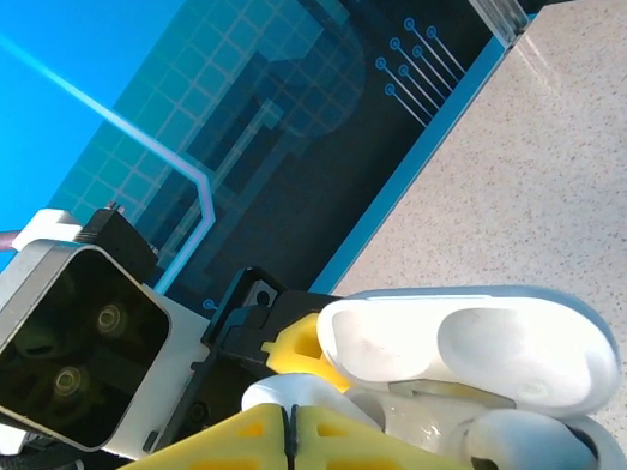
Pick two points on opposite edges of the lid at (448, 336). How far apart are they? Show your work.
Real size ≈ 5.8 cm
Opposite edges: (319, 315), (619, 364)
Apparent size = √((619 − 319)² + (364 − 315)²) = 304 px
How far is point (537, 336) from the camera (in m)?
0.078
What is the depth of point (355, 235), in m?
0.786
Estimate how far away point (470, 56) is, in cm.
78.4
